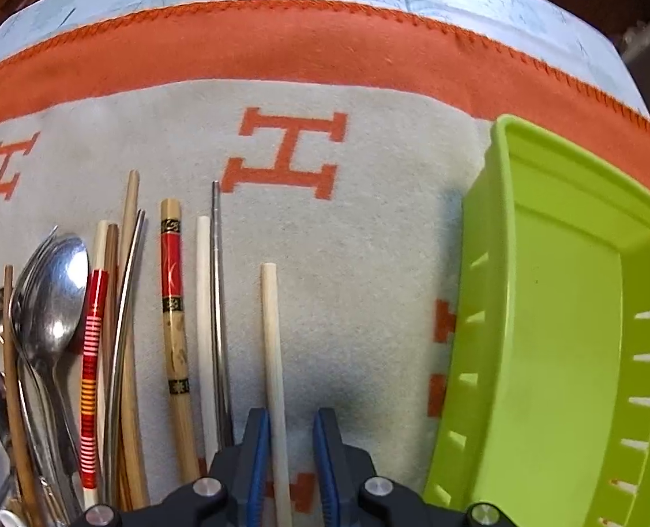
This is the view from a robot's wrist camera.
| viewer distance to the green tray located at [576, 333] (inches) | 5.2 |
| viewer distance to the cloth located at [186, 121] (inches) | 5.8 |
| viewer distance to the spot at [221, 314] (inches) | 5.0 |
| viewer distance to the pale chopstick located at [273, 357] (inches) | 4.9 |
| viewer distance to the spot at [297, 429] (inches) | 4.6 |
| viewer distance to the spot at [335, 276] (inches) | 5.2 |
